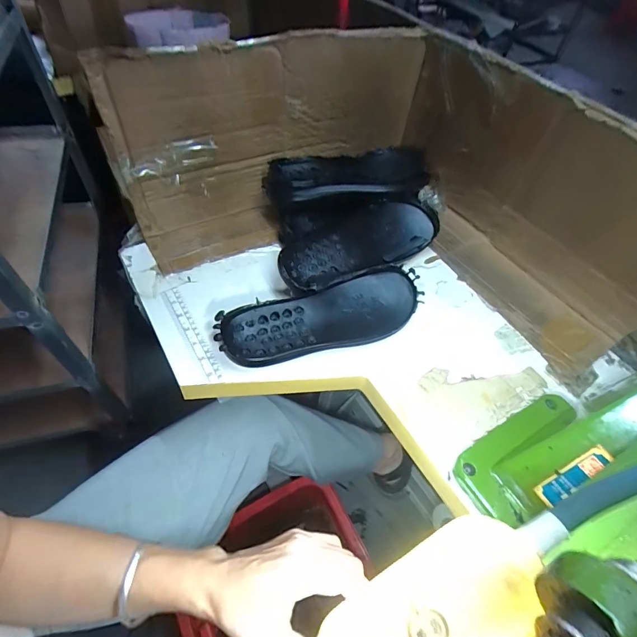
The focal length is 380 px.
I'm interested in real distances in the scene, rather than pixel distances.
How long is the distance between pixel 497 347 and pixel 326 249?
282 millimetres

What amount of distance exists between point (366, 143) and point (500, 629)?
0.703 metres

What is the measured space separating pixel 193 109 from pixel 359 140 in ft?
0.912

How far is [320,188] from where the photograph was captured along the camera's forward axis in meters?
0.595

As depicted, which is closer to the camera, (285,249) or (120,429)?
(285,249)

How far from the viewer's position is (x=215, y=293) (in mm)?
551

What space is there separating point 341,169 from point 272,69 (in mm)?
193

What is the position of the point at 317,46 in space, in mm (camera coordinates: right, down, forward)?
(-2, -390, 546)

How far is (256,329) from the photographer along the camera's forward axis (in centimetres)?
49.4

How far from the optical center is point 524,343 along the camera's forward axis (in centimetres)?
54.6

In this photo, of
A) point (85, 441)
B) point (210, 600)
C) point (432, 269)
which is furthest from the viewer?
point (85, 441)

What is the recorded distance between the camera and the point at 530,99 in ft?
1.760

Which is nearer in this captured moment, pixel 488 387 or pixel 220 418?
pixel 488 387

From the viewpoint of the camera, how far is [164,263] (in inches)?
23.13

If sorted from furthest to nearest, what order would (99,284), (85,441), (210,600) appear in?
(99,284), (85,441), (210,600)

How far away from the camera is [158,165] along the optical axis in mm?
585

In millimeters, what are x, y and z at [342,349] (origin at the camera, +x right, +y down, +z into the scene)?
(31, 39, 490)

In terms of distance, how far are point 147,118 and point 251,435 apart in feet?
1.571

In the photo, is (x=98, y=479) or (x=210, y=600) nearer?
(x=210, y=600)

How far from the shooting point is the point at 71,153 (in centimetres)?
120.2

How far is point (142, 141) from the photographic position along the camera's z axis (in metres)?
0.592

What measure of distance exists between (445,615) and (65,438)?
1176 mm

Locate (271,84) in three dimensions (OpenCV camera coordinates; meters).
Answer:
(-0.068, -0.341, 0.556)
